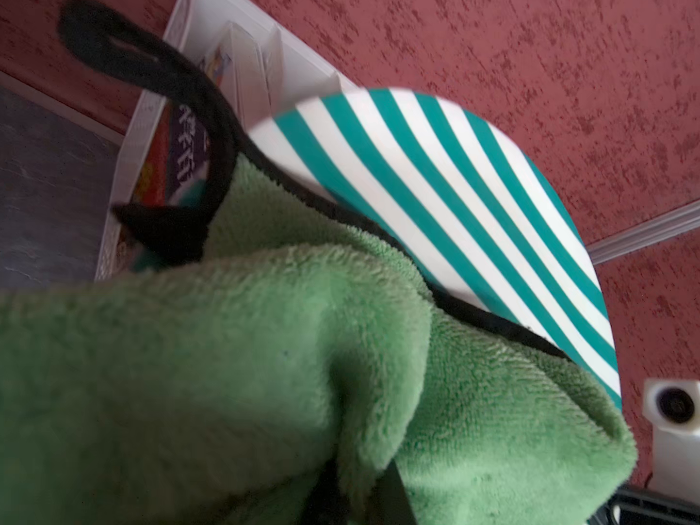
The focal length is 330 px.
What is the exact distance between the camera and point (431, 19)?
36.4cm

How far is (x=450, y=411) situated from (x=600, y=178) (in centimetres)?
65.1

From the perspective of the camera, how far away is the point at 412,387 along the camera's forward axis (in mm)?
78

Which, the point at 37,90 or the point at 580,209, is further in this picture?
the point at 580,209

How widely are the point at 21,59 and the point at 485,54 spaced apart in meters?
0.563

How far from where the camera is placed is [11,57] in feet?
1.328

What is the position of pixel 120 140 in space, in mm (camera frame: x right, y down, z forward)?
(-321, -159, 467)

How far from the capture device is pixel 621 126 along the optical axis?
475 mm

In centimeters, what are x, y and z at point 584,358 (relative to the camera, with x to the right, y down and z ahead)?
(12.7, 4.9, 17.3)

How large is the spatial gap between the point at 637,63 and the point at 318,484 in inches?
22.15

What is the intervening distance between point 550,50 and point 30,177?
622 mm

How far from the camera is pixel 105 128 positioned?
45.9 centimetres

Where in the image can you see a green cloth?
(197, 380)

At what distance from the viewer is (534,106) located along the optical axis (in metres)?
0.448

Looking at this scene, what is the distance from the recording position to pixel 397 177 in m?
0.129

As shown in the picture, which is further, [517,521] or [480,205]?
[480,205]

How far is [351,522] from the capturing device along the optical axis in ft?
0.231

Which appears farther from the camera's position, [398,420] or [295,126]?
[295,126]
